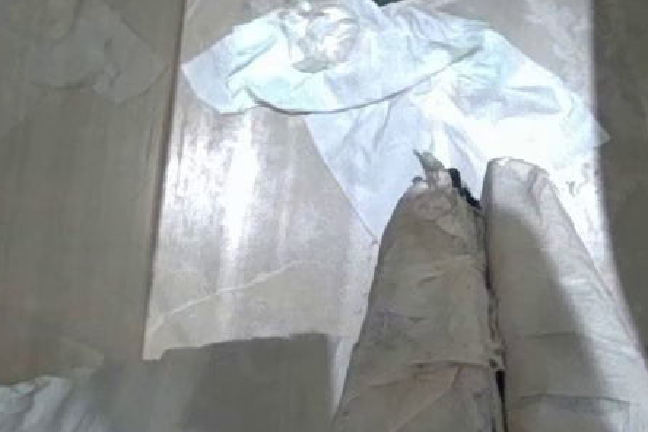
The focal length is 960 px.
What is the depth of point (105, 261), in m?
0.54
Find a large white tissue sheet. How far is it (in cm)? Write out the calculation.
Location: (406, 81)
Opposite edges: (335, 178), (460, 18)
Size in pixels = √((460 − 335)² + (178 − 18)²) = 203 px
Real size ≈ 13.5 cm
Distance = focal length × real size / size in pixels = 960 × 13.5 / 203 = 63.8 cm
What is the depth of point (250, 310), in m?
0.63
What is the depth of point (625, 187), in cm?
64.4
